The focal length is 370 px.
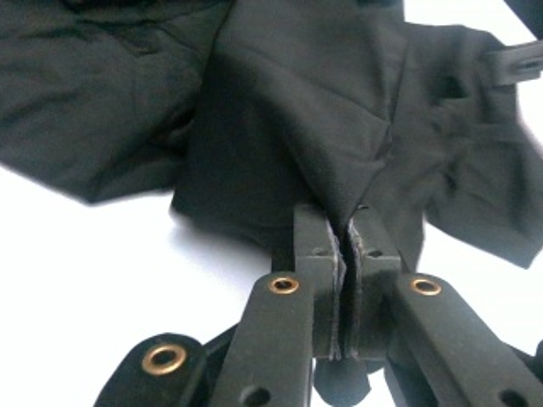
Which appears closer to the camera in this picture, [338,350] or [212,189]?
[338,350]

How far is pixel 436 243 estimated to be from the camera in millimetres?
233

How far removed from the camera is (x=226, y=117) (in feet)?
0.441

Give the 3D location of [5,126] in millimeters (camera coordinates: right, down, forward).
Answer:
(-103, -30, 150)

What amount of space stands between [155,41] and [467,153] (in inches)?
9.10

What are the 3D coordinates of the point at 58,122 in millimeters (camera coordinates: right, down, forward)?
(-92, -35, 165)

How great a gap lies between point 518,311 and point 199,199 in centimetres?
21.9

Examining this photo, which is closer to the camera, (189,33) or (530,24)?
(189,33)

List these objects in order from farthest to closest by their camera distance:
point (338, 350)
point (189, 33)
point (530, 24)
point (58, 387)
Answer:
point (530, 24)
point (189, 33)
point (58, 387)
point (338, 350)

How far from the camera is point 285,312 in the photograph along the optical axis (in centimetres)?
6.3

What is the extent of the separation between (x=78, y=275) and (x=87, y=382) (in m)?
0.040

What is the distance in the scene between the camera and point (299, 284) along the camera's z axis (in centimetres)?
7.1

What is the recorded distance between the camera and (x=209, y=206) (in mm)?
155

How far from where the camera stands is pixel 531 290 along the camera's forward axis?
0.244 meters

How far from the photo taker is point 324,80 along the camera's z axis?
12.5cm

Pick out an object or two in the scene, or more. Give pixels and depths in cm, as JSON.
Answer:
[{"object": "crumpled black cloth garment", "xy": [296, 109], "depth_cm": 11.0}]

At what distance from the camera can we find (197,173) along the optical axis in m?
0.156

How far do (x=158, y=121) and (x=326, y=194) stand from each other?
0.377 ft
